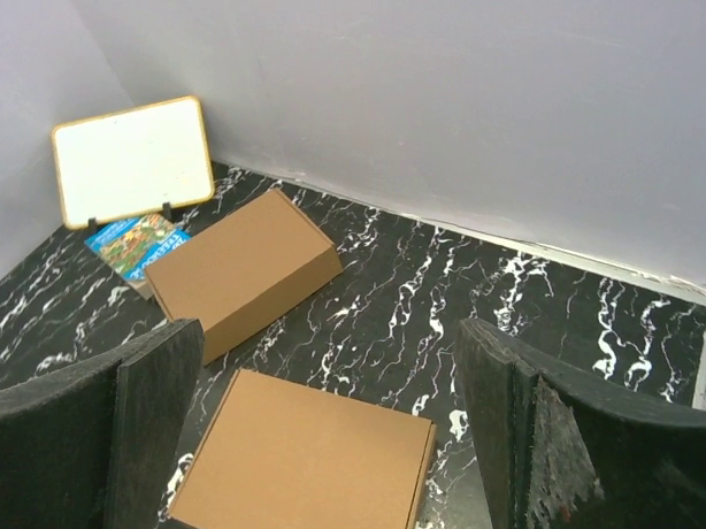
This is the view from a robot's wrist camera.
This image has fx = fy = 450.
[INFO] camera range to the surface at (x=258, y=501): 19in
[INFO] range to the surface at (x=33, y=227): 36in
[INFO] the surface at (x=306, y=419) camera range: 21in
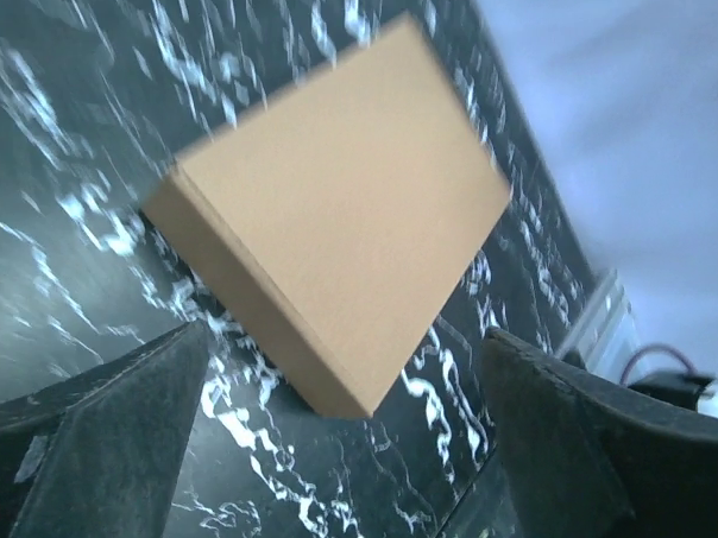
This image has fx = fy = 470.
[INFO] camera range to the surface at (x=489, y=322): 19in
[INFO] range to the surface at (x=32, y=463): 3in
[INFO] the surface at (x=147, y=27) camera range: 12in
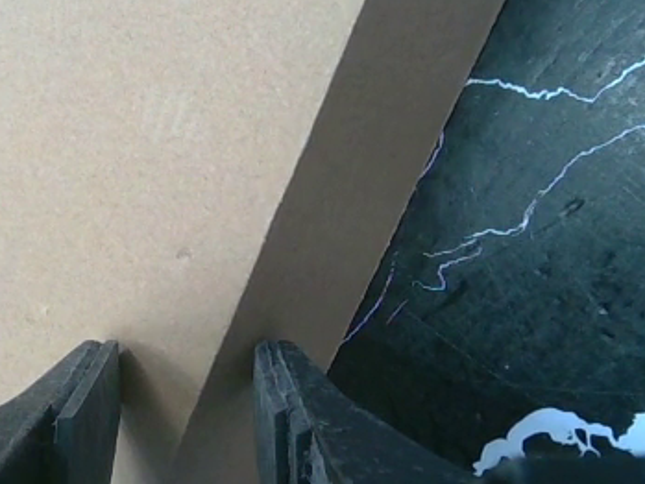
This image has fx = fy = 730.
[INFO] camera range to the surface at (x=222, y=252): 5in
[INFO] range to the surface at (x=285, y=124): 5in
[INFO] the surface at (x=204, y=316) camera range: 5in
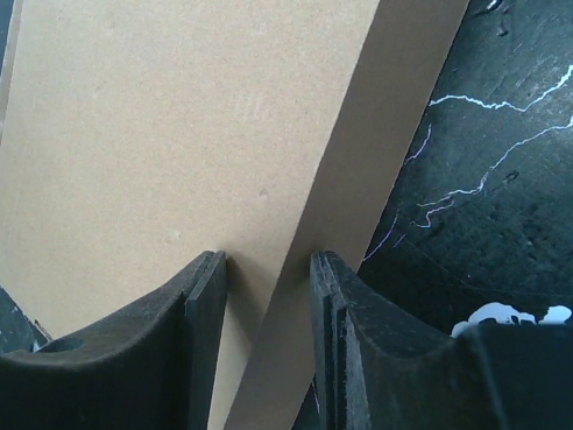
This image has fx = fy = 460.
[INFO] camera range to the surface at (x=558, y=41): 6in
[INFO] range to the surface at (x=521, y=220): 6in
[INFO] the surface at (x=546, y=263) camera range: 6in
